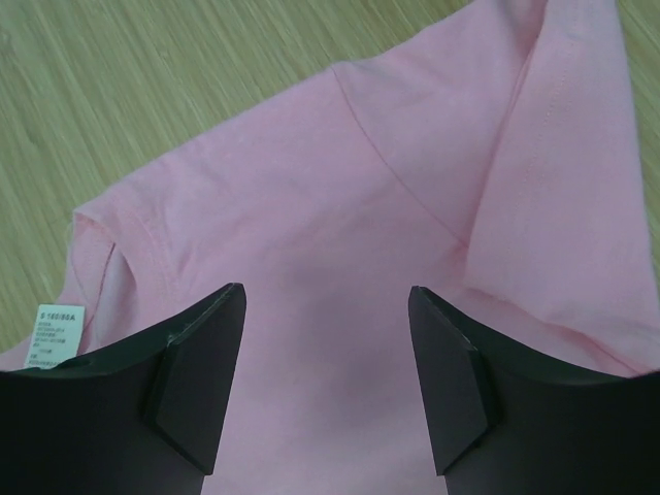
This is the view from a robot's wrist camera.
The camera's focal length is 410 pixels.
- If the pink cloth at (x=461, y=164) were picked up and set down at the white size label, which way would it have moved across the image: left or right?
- left
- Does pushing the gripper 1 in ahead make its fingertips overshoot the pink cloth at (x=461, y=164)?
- no
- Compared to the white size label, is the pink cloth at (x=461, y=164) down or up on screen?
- up
